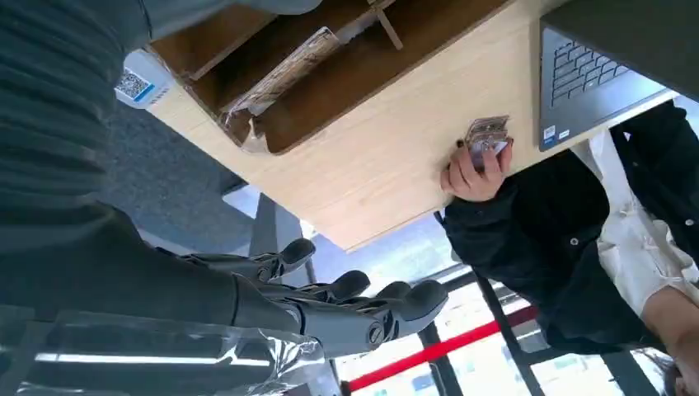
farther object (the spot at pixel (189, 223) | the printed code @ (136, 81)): spot at pixel (189, 223)
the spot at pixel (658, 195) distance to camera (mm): 719
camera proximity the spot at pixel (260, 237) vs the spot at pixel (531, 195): spot at pixel (531, 195)
